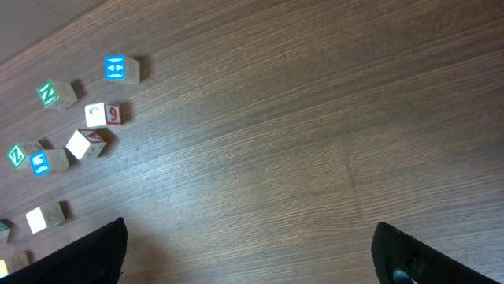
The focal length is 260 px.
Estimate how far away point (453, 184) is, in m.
0.263
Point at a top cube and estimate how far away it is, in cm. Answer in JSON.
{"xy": [121, 65], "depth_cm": 31.8}
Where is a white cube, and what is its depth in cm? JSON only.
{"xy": [44, 217], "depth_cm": 35.9}
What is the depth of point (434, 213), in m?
0.268
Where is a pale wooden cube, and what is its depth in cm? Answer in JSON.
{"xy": [87, 143], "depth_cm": 33.3}
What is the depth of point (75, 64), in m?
0.370
